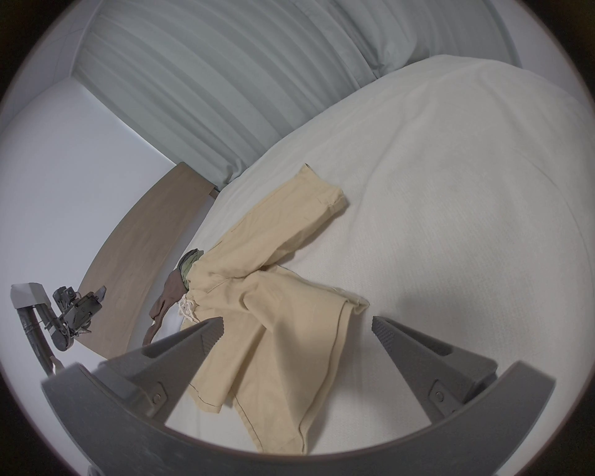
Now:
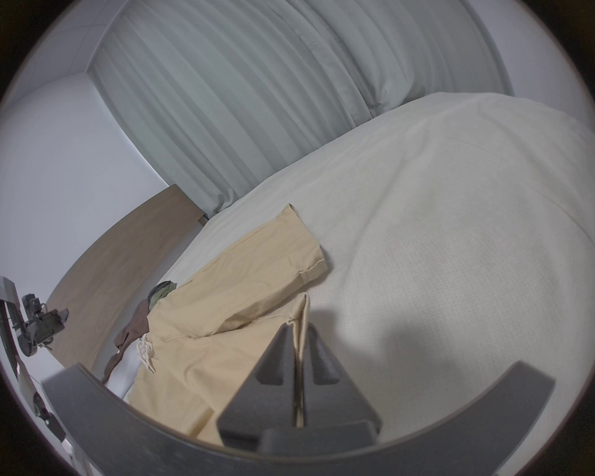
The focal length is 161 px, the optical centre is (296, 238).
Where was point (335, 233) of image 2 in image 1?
[348, 181]
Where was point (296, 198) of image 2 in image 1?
[310, 159]
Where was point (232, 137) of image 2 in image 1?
[235, 107]
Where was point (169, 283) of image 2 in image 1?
[196, 250]
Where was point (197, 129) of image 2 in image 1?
[198, 104]
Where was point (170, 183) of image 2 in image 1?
[177, 161]
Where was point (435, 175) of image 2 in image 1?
[427, 134]
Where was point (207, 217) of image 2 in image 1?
[218, 189]
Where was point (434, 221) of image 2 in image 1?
[422, 167]
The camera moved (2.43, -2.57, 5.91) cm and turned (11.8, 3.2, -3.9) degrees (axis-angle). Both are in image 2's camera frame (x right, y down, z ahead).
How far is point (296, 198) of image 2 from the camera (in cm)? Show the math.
Same point in image 1: (310, 159)
Lens distortion: small
Without the rotation = (310, 159) rotated by (-11.8, -3.2, 3.9) degrees = (304, 198)
Disparity in x = 304 - 296 = 8 px, too small to triangulate
Depth by eye ~ 38.0 cm
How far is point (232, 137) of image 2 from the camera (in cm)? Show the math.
Same point in image 1: (235, 107)
Lens distortion: too large to triangulate
Depth by eye ~ 93.3 cm
